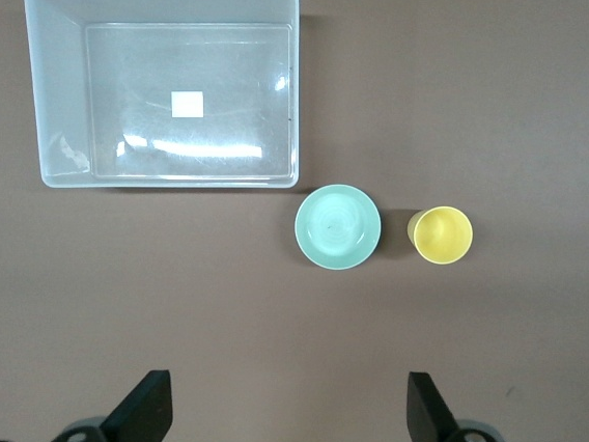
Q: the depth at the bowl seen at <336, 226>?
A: It's roughly 60.2 centimeters from the lens.
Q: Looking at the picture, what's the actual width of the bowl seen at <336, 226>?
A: 12.3 centimeters
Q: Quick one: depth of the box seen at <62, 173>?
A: 52.1 centimeters from the camera.
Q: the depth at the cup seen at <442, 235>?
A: Somewhere near 57.3 centimeters.
